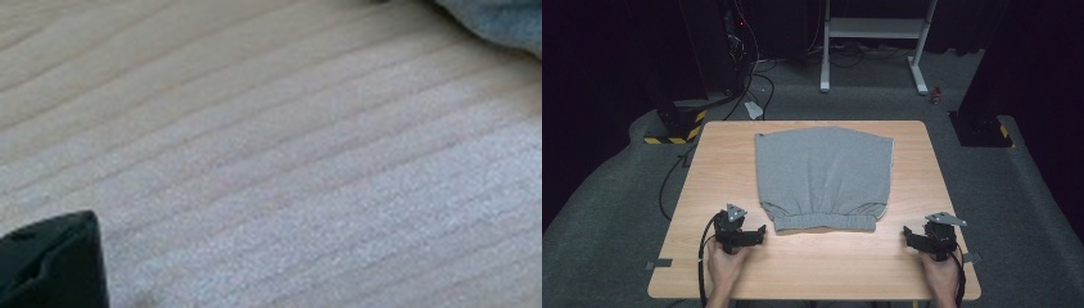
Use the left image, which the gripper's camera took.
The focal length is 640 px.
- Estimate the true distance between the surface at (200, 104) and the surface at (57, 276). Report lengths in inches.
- 2.1 inches
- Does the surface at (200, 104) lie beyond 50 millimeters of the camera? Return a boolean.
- true
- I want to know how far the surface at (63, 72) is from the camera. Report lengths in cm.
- 12.8 centimeters
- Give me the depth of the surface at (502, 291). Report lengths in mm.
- 97 millimeters
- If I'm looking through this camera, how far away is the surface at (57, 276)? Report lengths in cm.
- 7.5 centimeters
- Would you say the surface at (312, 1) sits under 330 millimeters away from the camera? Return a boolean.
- true
